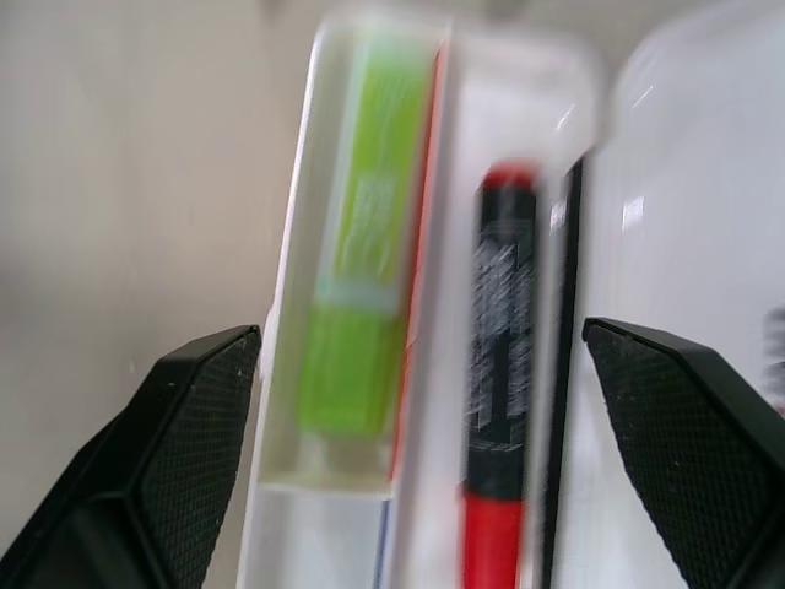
Which side edge of the image does the green marker at column 350, row 379 manage to be nearer to than the red marker at column 505, row 273, right or left?
1: left 2: right

1

If I stand where the camera is, which way do I move my hand to go from the green marker at column 350, row 379 to the red marker at column 505, row 273, right or left?
1: left 2: right

2

If a horizontal line swept down the image from its top edge, which would it touch first, the red marker at column 505, row 273 or the green marker at column 350, row 379?
1: the red marker 2: the green marker

1

